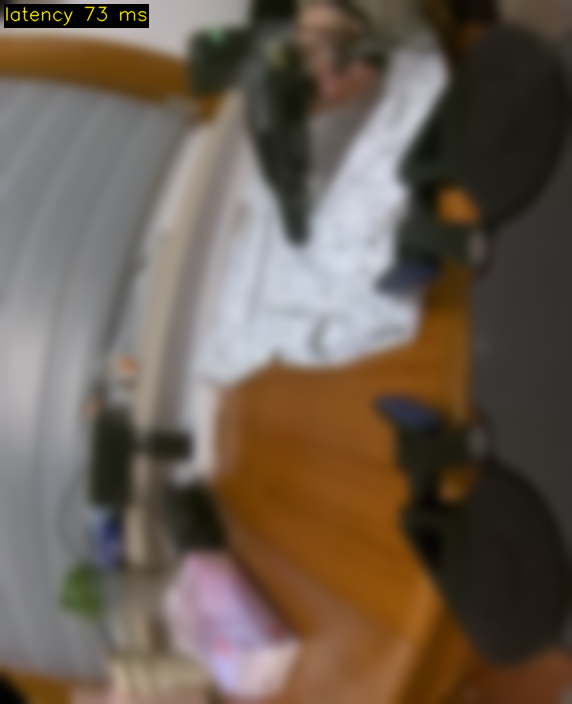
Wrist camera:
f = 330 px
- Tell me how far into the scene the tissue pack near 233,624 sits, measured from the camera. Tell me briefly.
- Maybe 19.8 cm.
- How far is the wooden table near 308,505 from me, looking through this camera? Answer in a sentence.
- That's 23.4 cm.
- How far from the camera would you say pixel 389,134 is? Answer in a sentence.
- I'd estimate 21.0 cm.
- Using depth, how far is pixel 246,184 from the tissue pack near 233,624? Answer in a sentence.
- It's about 66.8 cm.
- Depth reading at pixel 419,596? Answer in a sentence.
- The depth is 13.4 cm.
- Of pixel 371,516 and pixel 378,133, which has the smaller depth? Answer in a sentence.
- Pixel 371,516 is closer.
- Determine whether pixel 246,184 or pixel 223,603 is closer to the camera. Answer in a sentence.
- Pixel 223,603 is nearer the lens.
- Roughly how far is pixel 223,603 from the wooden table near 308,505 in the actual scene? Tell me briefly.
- approx 13.5 cm
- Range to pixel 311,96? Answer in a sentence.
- I'd estimate 21.0 cm.
